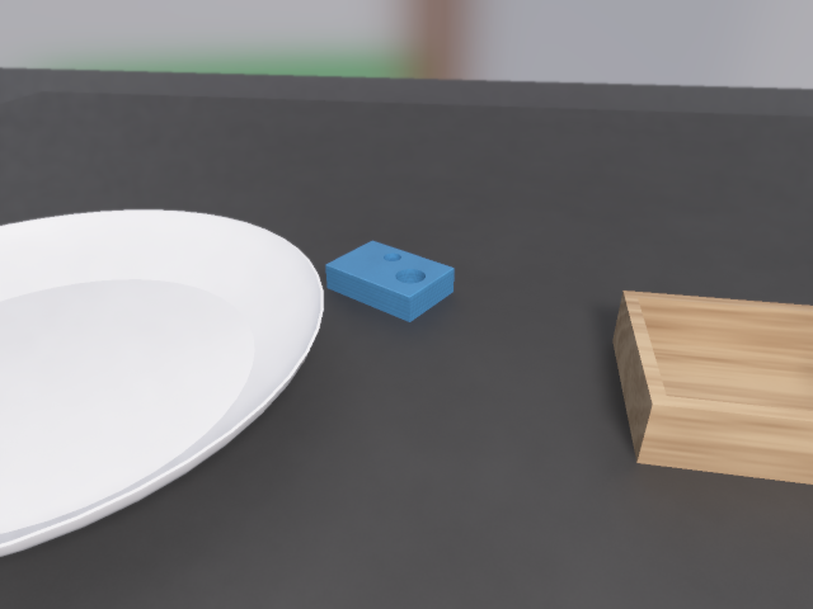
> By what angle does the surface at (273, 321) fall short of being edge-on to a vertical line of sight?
57 deg
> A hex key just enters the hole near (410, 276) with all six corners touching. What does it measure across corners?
1.7 cm
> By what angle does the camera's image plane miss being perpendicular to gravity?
59 deg
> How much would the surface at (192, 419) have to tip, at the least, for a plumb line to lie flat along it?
90 deg
